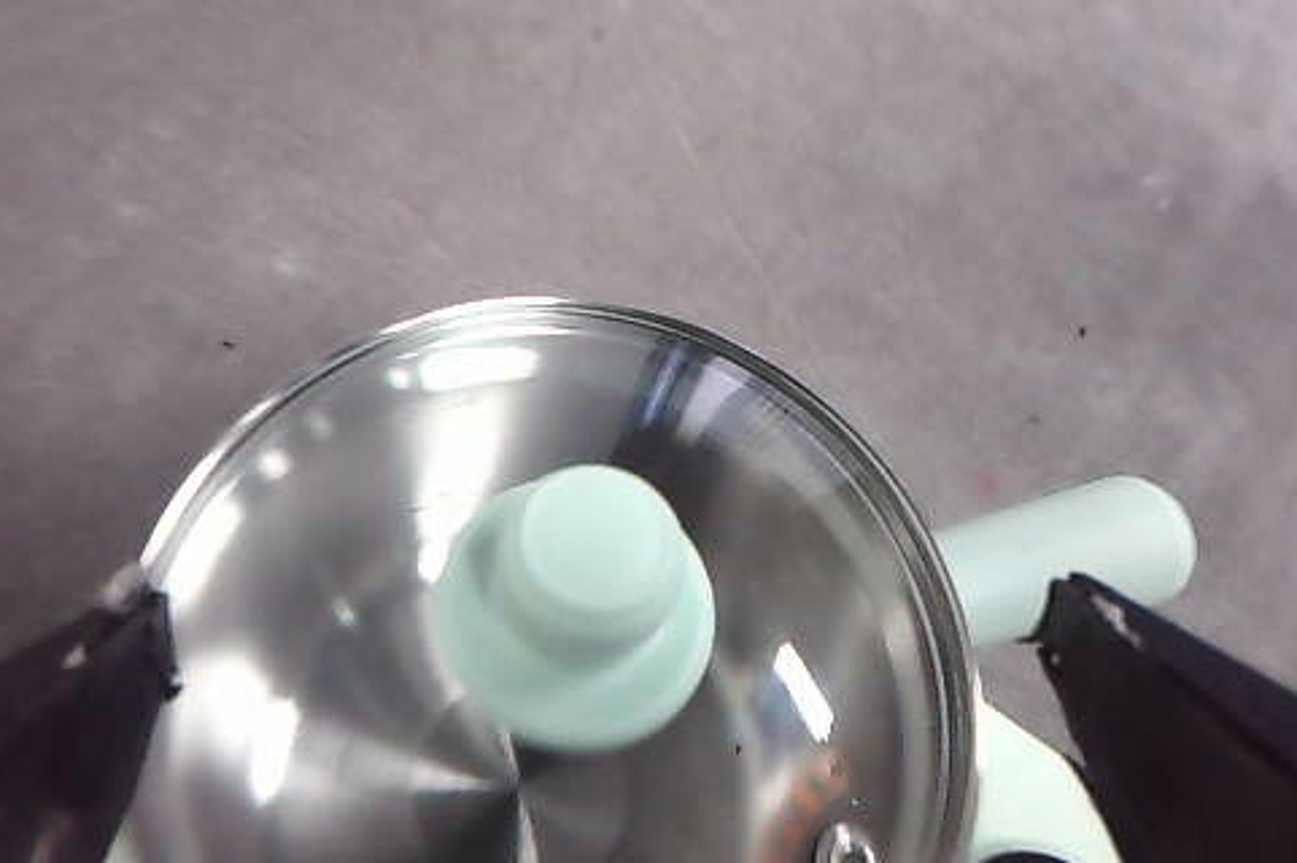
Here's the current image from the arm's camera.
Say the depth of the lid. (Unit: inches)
9.0 inches

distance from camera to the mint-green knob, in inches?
7.6 inches

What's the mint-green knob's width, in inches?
1.8 inches

